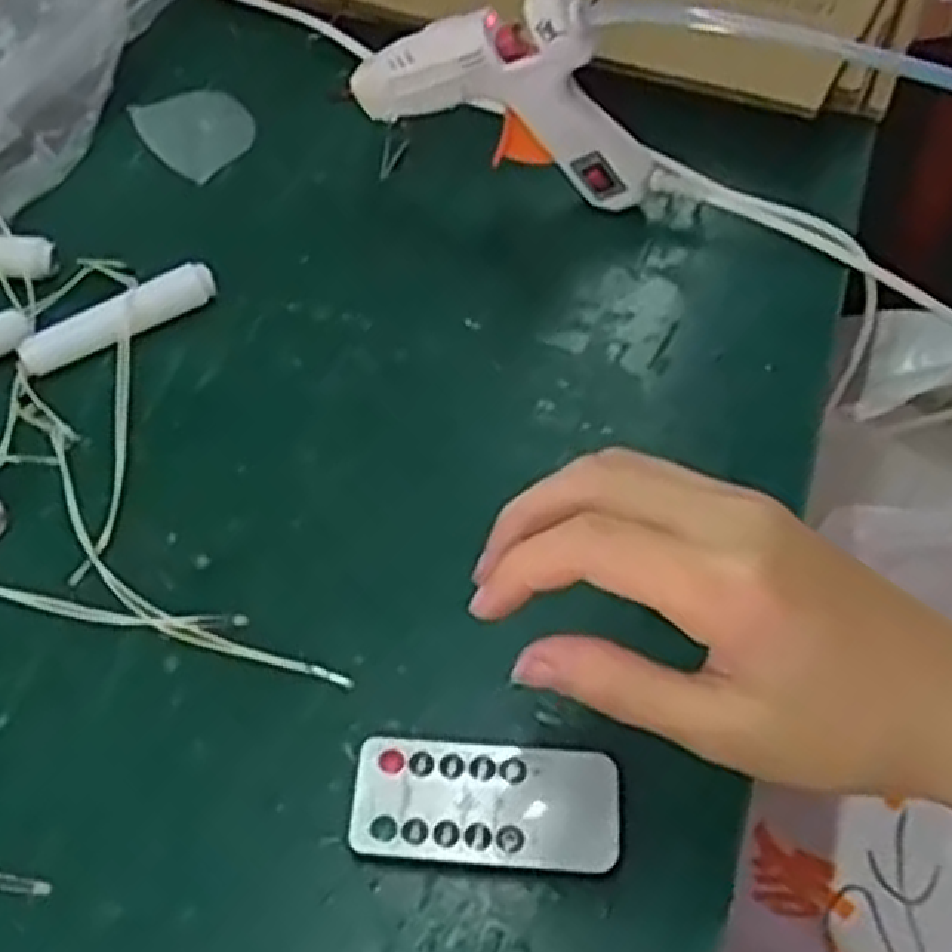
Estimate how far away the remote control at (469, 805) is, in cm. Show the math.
Opposite edges: (353, 795), (621, 816)
Physical size parallel to the image plane ≈ 8.6 cm
Size in pixels = √((621 − 353)² + (816 − 795)²) = 269 px
Focal length ≈ 1160 px
Distance = focal length × physical size / size in pixels = 1160 × 8.6 / 269 = 37.1 cm
